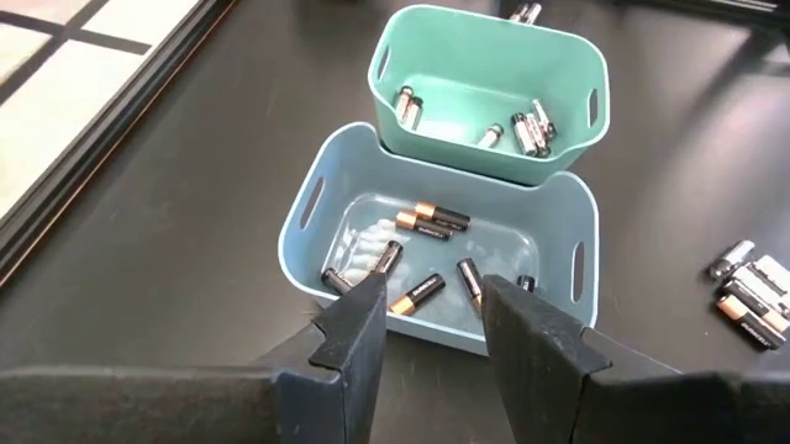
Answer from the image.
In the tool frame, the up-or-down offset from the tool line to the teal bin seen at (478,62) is 7.4 centimetres up.
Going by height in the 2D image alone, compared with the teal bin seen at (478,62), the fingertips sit lower.
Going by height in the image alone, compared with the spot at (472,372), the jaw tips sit higher.
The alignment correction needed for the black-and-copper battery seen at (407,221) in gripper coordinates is 0.3 centimetres left and 5.7 centimetres down.
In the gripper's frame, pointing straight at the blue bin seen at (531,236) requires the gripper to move down.
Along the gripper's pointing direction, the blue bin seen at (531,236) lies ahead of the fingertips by 22.4 centimetres.
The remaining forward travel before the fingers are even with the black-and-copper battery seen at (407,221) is 22.3 centimetres.
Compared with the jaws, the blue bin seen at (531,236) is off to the right.
